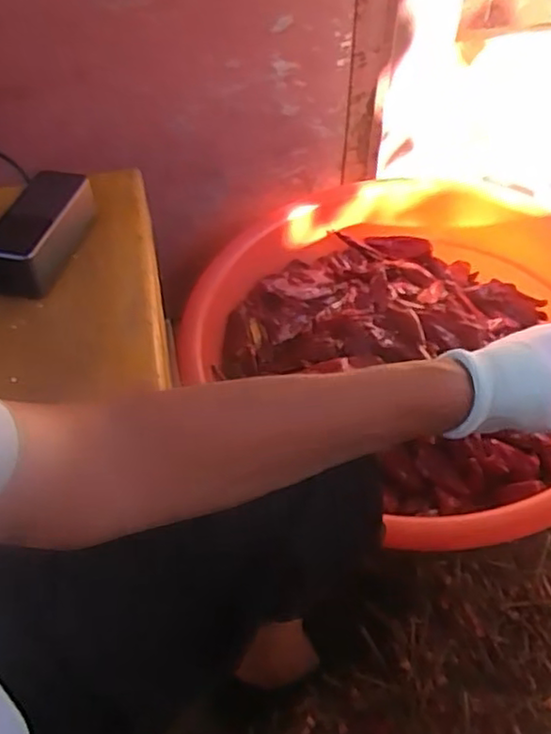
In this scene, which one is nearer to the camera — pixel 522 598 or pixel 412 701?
pixel 412 701

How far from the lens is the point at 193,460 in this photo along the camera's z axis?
1.232ft

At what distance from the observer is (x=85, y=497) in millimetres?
365

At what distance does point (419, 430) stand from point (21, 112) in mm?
626

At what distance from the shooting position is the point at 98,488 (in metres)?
0.366

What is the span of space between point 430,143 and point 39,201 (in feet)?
2.954

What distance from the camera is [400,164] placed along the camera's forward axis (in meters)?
1.241

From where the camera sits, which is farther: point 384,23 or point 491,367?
point 384,23

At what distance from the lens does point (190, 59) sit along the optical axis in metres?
0.815

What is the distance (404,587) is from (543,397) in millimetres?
479

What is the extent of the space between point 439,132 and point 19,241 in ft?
3.183

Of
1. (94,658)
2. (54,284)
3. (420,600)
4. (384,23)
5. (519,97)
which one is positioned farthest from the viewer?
(519,97)

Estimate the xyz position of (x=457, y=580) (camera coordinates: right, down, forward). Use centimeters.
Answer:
(22.3, 26.1, 80.6)

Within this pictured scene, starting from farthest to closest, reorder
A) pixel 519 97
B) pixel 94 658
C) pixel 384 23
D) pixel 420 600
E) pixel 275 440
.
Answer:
pixel 519 97
pixel 384 23
pixel 420 600
pixel 94 658
pixel 275 440

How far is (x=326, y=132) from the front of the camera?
99.1 cm

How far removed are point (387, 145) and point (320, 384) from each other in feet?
3.018

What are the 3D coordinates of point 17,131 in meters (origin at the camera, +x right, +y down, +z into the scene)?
(-0.304, -0.278, 0.785)

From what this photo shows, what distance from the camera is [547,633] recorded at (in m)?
0.757

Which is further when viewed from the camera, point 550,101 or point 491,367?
point 550,101

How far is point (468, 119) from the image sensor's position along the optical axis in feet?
4.453

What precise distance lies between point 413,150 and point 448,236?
0.318m

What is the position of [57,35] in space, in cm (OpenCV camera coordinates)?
(-23.6, -36.0, 72.2)

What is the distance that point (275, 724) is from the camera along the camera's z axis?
71.9cm
